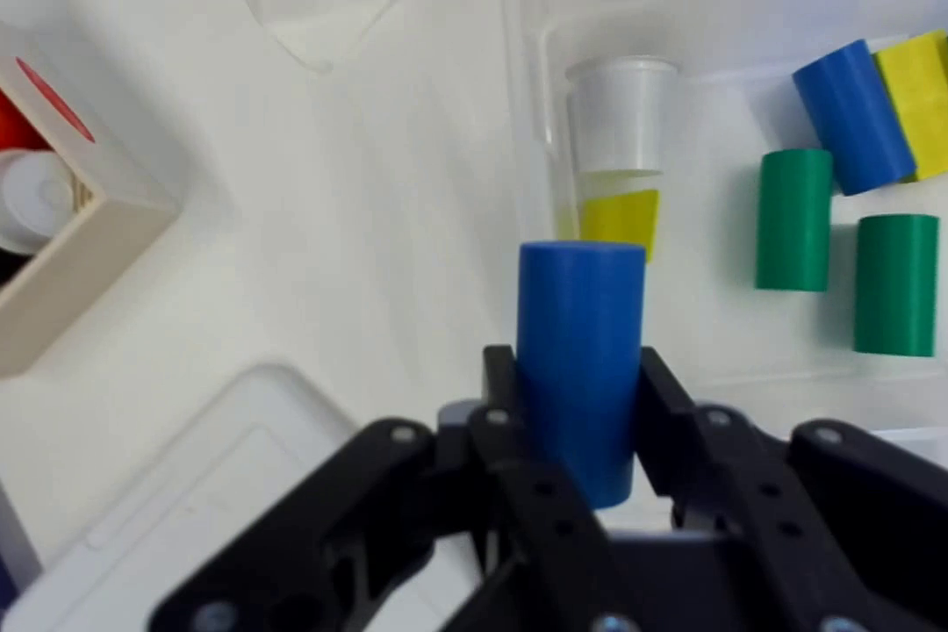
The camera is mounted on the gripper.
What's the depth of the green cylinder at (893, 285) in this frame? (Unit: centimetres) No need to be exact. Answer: 27 cm
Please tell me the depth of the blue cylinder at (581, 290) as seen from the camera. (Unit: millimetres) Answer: 146 mm
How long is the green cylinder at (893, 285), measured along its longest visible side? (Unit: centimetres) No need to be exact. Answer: 6 cm
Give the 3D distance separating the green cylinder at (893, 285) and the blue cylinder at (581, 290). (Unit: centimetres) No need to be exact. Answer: 20 cm
